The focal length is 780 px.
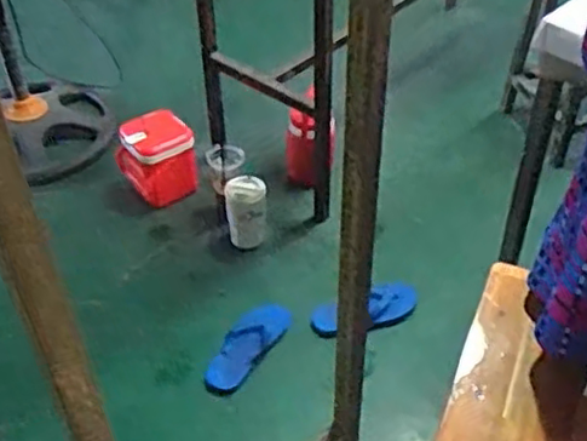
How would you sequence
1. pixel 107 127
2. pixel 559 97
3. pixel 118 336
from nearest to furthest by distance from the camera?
pixel 559 97 < pixel 118 336 < pixel 107 127

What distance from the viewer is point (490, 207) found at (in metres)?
2.225

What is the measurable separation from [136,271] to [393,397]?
0.689 m

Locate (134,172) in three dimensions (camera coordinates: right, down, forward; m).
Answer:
(-0.382, -0.115, 1.899)

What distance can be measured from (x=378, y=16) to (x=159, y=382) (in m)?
1.122

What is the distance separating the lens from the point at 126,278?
1.858 metres

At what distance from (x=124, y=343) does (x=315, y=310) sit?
0.428 metres

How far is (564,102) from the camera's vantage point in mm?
1247

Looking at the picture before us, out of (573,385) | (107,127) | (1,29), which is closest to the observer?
(573,385)

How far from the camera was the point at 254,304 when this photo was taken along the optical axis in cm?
174.0

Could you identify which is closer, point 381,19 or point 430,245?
point 381,19

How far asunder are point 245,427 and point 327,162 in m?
0.700

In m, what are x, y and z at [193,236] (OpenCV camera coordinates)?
(-0.249, 0.041, 1.952)

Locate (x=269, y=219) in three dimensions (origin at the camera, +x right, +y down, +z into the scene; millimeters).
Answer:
(-58, -1, 1896)

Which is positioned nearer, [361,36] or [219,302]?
[361,36]

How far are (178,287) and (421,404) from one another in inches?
24.75

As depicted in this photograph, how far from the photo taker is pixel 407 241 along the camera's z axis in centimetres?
226.3

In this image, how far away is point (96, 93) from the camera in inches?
95.50

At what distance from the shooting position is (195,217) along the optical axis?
1997mm

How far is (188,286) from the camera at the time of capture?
1840 mm

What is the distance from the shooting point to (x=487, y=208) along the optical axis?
222.8cm

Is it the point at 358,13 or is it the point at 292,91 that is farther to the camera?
the point at 292,91

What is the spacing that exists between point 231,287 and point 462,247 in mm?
744
